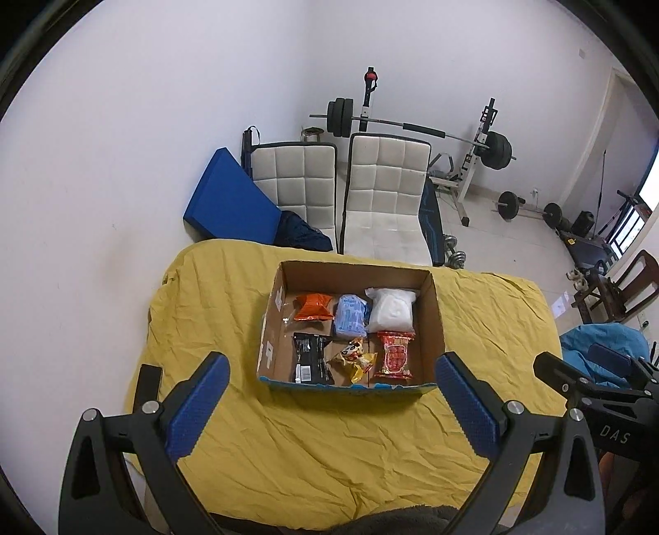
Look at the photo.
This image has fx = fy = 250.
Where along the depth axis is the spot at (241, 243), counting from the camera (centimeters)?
The camera is 68.0 centimeters from the spot at (241, 243).
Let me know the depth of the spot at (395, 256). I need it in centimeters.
It's roughly 109.7 centimeters from the lens.
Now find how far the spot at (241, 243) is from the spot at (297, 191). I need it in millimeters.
Somewhere around 492 millimeters.
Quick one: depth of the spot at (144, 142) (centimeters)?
40.2 centimeters.
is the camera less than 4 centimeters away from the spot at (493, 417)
No
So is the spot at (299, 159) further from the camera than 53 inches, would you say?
No
